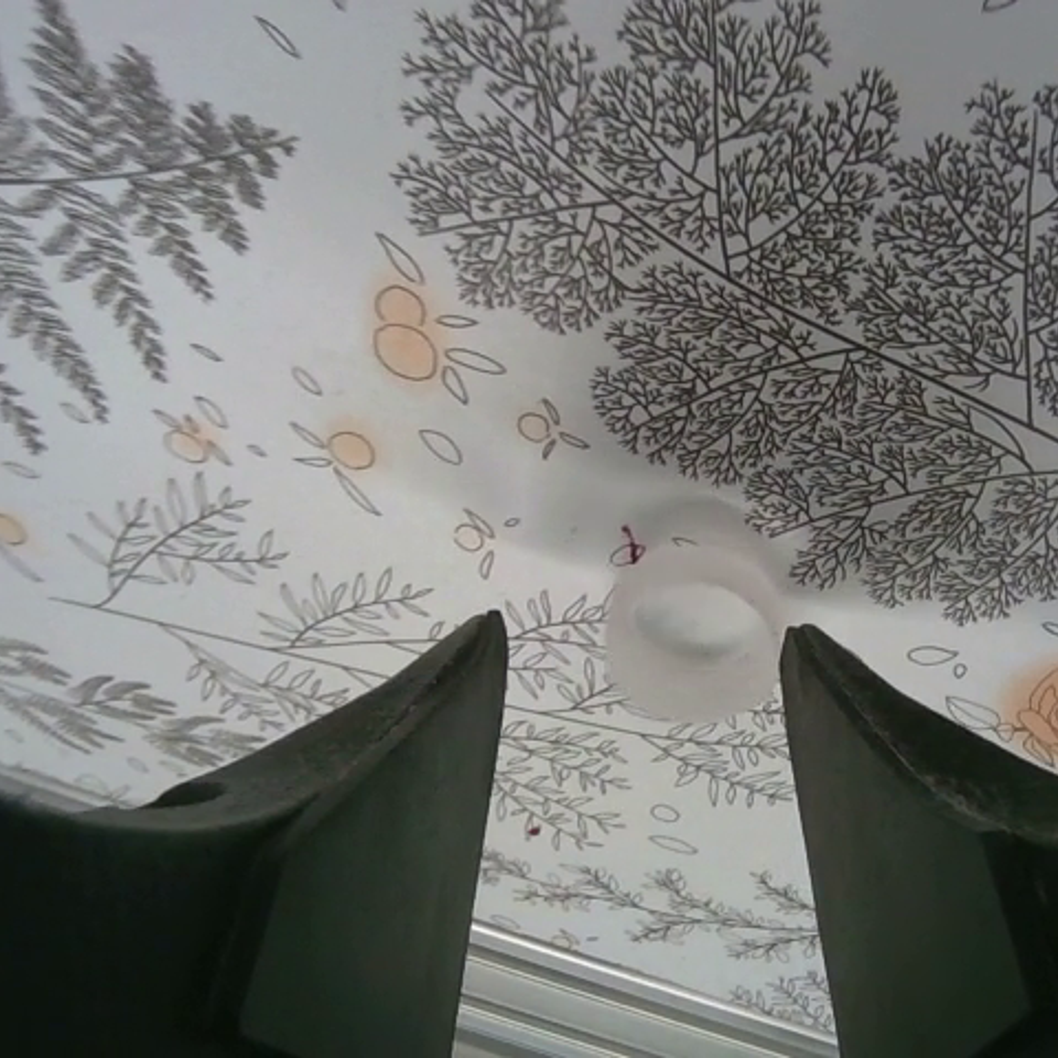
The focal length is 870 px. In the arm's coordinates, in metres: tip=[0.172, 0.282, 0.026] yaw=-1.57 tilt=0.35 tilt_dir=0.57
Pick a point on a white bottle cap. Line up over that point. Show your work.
White bottle cap: pixel (693, 629)
Where the gripper would land: (659, 582)
Offset right in the image ≈ 0.006 m
Offset up in the image ≈ -0.011 m
Image right, in the arm's axes = (cos(yaw), sin(yaw)) = (cos(-1.57), sin(-1.57)) = (0.001, -1.000)
Image up, in the arm's axes = (-sin(yaw), cos(yaw)) = (1.000, 0.001)
Move = offset right × image right + offset up × image up = 0.006 × (0.001, -1.000) + (-0.011) × (1.000, 0.001) = (-0.011, -0.006) m
Target = tip + move = (0.172, 0.282) + (-0.011, -0.006) = (0.161, 0.276) m
Distance to move = √((-0.011)² + (-0.006)²) = 0.013 m
Lined up before the move (within 0.02 m)? 0.013 < 0.02, so yes
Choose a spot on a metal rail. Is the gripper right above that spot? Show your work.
Metal rail: pixel (605, 992)
Where the gripper would land: (659, 582)
Offset right in the image ≈ -0.016 m
Offset up in the image ≈ -0.152 m
Image right, in the arm's axes = (cos(yaw), sin(yaw)) = (cos(-1.57), sin(-1.57)) = (0.001, -1.000)
Image up, in the arm's axes = (-sin(yaw), cos(yaw)) = (1.000, 0.001)
Move = offset right × image right + offset up × image up = -0.016 × (0.001, -1.000) + (-0.152) × (1.000, 0.001) = (-0.152, 0.016) m
Target = tip + move = (0.172, 0.282) + (-0.152, 0.016) = (0.020, 0.298) m
Distance to move = √((-0.152)² + 0.016²) = 0.153 m
Lined up (within 0.02 m)? 0.153 ≥ 0.02, so no
